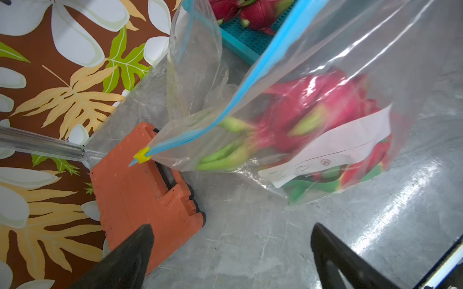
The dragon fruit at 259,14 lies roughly 15.9 inches from the fingertips.
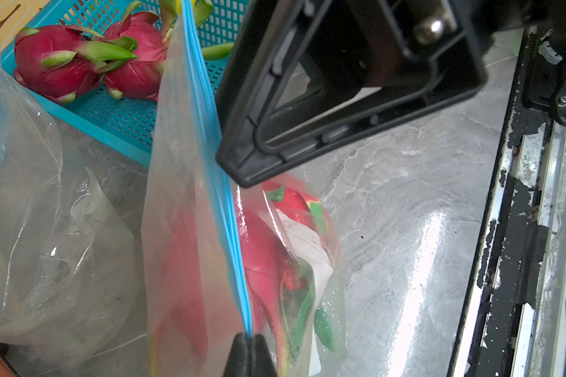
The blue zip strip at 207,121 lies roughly 3.2 inches from the fingertips.
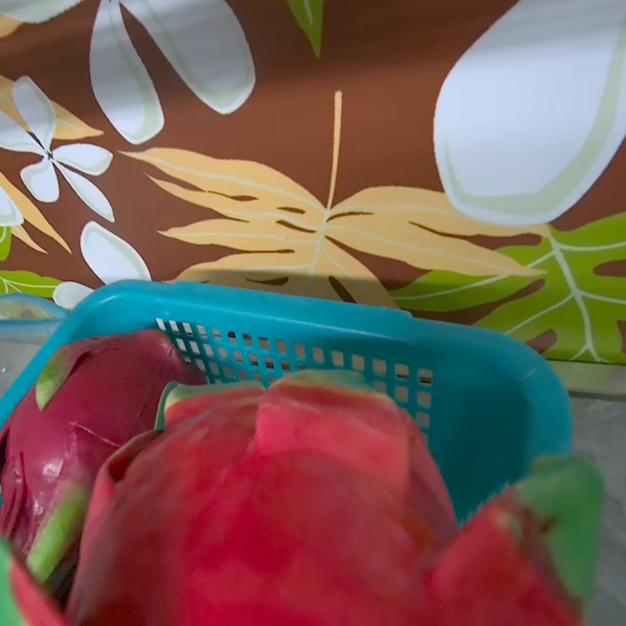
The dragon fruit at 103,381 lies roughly 5.3 inches from the fingertips.
